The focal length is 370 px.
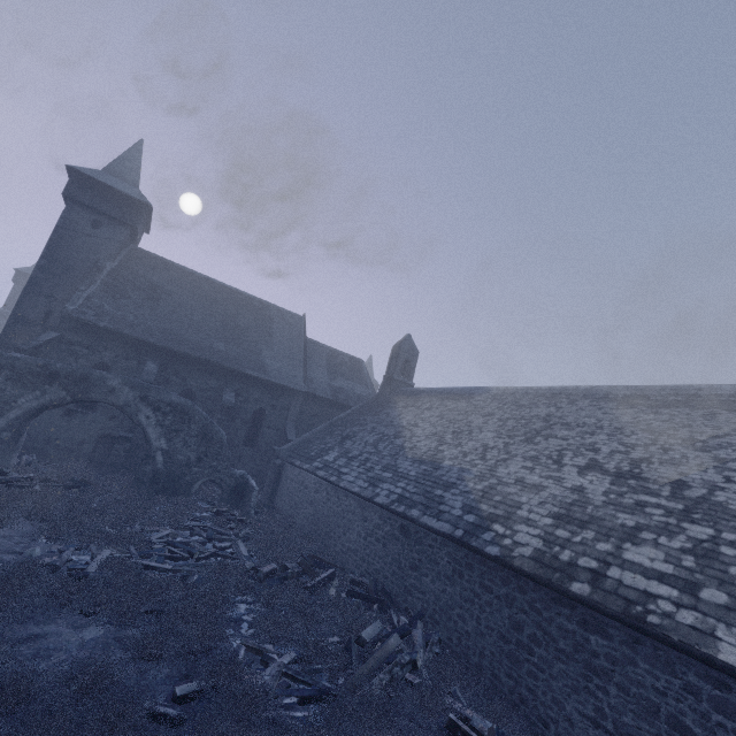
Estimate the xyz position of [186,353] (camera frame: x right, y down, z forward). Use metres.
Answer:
(-10.23, -0.81, 20.78)

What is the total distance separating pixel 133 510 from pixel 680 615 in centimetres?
1513

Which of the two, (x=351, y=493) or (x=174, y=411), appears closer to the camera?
(x=351, y=493)

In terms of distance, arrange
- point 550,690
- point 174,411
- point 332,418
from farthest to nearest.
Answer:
point 332,418, point 174,411, point 550,690

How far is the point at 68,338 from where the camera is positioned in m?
18.5

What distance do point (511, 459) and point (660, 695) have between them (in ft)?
21.7

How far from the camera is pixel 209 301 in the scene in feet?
81.1

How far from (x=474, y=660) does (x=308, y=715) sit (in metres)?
4.50

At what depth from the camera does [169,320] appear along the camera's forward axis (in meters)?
21.8

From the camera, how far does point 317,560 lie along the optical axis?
1194cm

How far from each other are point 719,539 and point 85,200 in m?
29.8

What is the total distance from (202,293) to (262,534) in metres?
16.9

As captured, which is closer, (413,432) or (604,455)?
(604,455)

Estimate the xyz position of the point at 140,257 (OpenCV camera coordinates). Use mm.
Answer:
(-14571, -7120, 23609)

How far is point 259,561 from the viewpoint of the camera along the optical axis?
39.4ft

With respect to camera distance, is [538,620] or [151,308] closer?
[538,620]

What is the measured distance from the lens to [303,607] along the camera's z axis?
906cm

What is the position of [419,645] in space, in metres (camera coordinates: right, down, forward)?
(1.17, 6.37, 8.45)

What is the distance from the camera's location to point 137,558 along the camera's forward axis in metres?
9.85

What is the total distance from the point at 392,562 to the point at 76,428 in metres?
17.2

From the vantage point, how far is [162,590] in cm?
841

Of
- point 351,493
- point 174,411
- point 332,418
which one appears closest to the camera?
point 351,493

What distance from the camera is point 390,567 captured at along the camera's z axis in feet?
37.8
